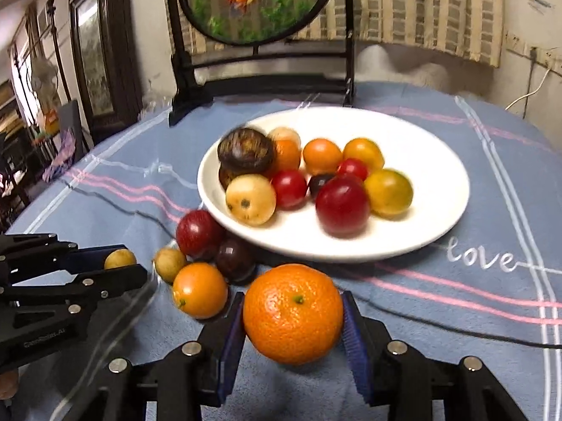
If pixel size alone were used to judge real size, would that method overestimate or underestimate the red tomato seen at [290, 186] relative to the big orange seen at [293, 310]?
Underestimate.
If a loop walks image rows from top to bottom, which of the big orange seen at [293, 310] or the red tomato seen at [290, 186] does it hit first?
The red tomato.
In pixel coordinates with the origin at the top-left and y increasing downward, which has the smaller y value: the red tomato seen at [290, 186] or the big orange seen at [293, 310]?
The red tomato.
